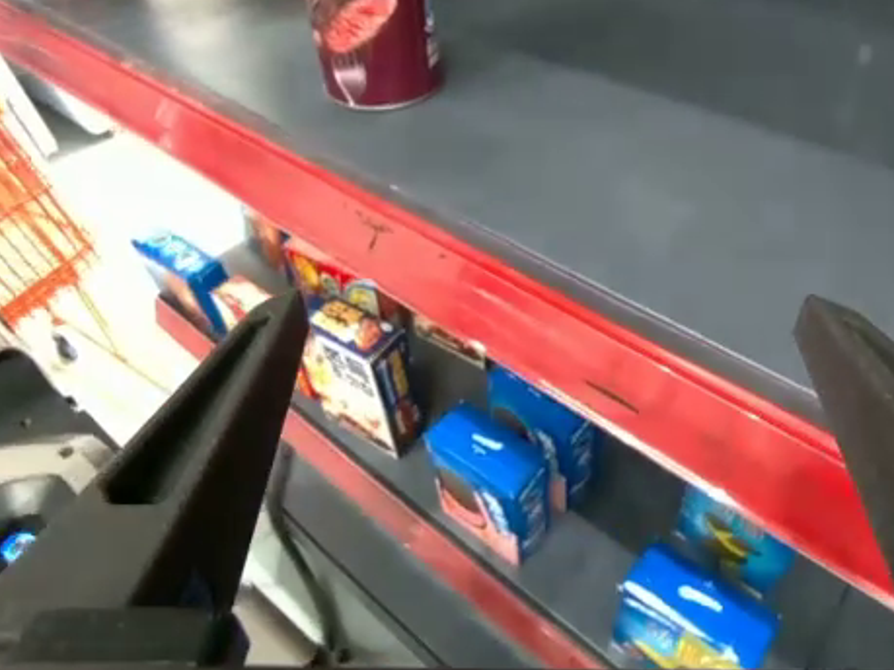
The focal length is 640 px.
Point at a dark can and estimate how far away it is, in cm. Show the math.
Pixel: (372, 22)
Edge pixels: (318, 50), (434, 32)
Size in pixels = sqrt((434 - 318)**2 + (50 - 32)**2) = 117 px
Real size ~ 5.9 cm
Depth = focal length * real size / size in pixels = 640 * 5.9 / 117 = 32.3 cm
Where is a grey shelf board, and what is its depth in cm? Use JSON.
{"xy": [719, 148], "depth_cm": 29.7}
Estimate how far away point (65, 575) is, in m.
0.07
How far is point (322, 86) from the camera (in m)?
0.36
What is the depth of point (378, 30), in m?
0.31
